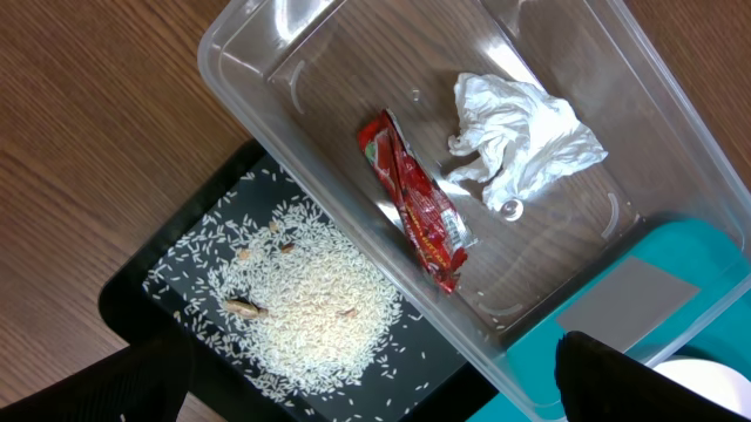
**Question:** Pulling the white tissue toward the side edge of the photo it's closest to: right or left?
**Answer:** right

**Question:** To hide the white tissue, which half of the photo should you cover, the right or left?
**Answer:** right

